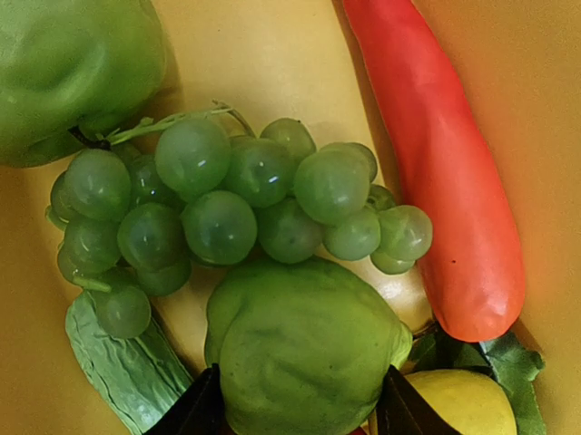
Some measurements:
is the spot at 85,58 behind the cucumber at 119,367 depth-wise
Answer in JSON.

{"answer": false}

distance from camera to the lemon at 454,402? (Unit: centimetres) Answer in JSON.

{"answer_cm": 9.7}

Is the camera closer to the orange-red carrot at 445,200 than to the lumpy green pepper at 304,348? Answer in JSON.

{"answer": false}

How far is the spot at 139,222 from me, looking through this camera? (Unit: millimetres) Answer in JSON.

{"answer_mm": 67}

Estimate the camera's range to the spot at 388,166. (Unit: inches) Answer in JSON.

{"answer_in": 4.7}

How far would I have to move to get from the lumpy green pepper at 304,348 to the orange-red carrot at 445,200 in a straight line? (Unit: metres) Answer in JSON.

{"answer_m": 0.066}

